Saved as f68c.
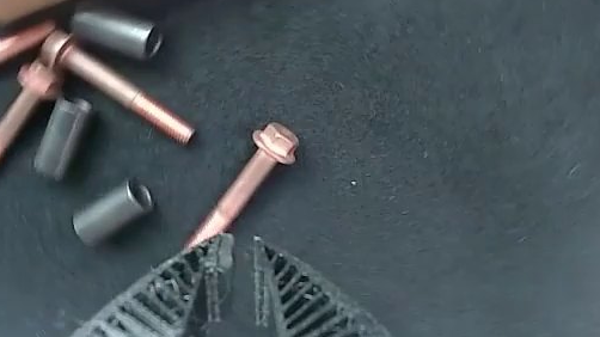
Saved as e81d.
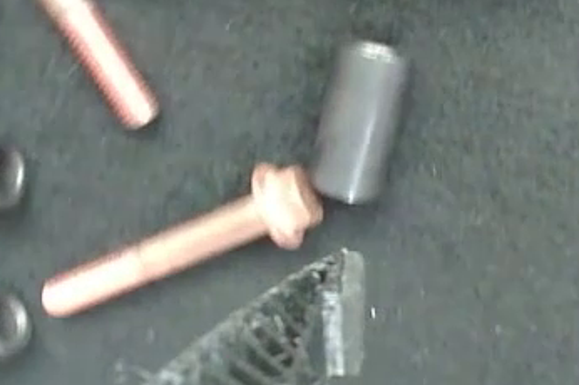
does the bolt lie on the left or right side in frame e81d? left
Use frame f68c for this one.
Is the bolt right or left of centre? left
